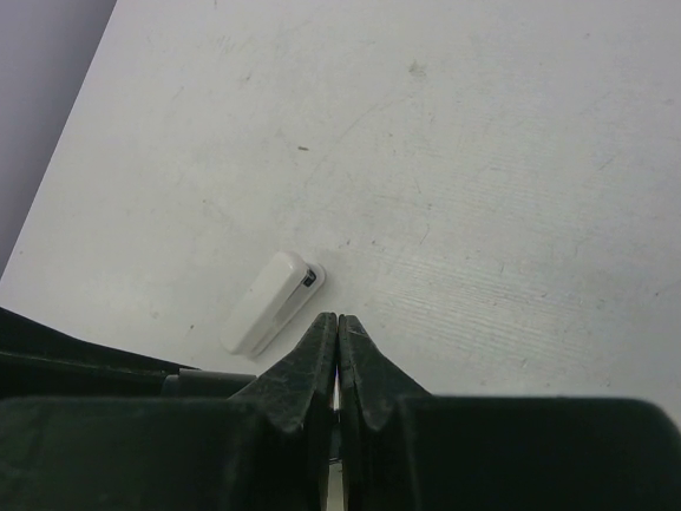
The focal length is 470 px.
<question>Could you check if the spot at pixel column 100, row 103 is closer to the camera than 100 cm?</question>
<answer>Yes.</answer>
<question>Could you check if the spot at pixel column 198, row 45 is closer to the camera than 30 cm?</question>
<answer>No.</answer>
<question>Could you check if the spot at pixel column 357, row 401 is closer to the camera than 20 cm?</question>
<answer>Yes.</answer>
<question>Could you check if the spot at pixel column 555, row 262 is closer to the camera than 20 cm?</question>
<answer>No.</answer>
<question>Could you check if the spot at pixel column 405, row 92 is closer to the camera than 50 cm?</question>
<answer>Yes.</answer>
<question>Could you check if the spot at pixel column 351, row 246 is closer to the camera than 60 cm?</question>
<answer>Yes.</answer>
